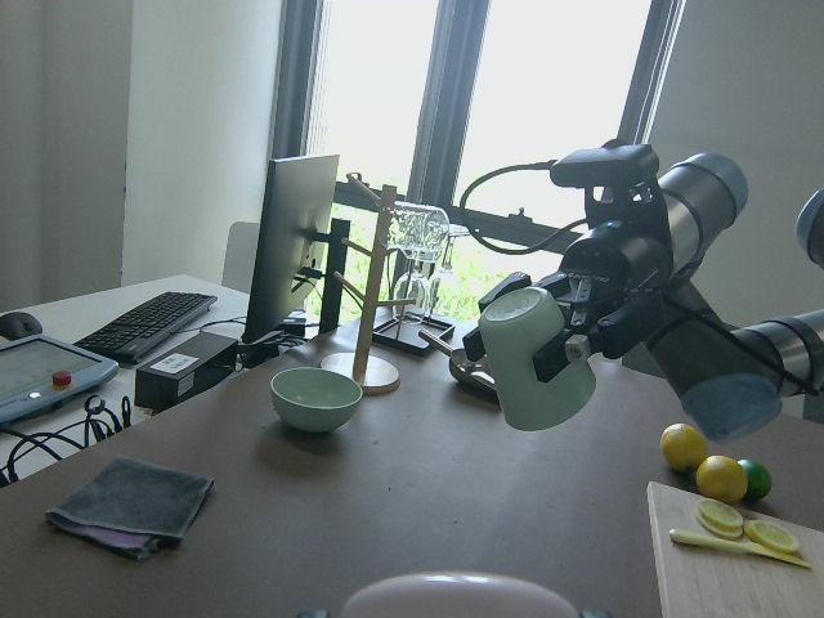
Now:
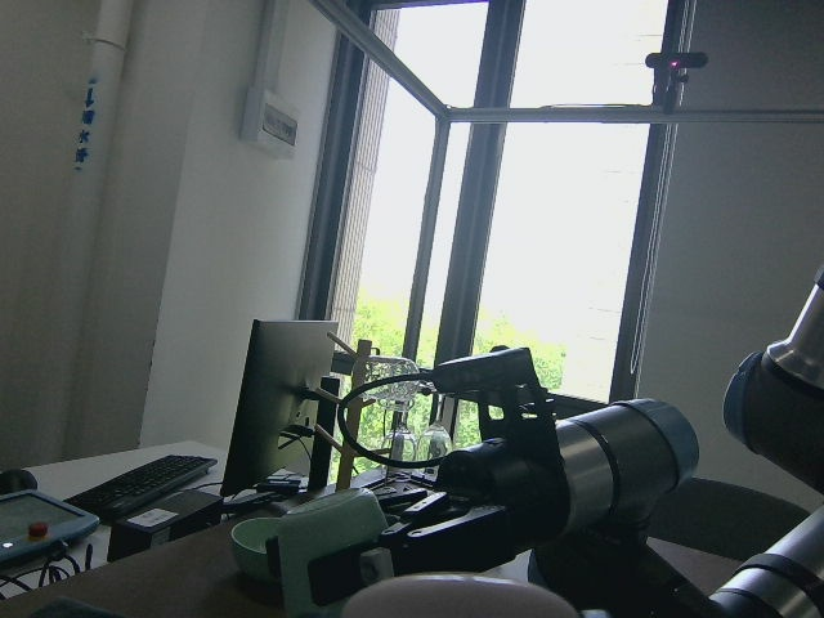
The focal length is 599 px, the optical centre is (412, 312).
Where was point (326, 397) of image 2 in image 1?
[337, 239]
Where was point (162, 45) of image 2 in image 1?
out of view
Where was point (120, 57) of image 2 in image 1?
out of view
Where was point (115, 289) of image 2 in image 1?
[72, 108]
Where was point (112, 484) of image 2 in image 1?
[119, 326]
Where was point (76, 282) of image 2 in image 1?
[26, 100]
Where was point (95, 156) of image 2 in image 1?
out of view
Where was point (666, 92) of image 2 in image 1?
out of view
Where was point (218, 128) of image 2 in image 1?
out of view
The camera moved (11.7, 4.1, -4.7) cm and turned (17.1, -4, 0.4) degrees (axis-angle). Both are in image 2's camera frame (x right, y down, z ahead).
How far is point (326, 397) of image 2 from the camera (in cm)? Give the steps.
Same point in image 1: (337, 239)
Lens distortion: small
With the camera's turn undone = (337, 239) rotated by (-17.1, 4, -0.4) degrees = (379, 420)
Shift in x = 379 - 326 = 53 px
Pixels from centre = 379 - 412 = -33 px
Depth = (focal length * move right - pixels from centre * move ahead) / shift = (599 * 11.7 - (-33) * (-4.7)) / 53 = (7008.3 - 155.1) / 53 = 6853.2 / 53 = 129.3 cm
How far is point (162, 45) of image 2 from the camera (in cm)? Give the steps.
Same point in image 1: out of view, so can't triangulate
Depth by eye ≈ 234.8 cm
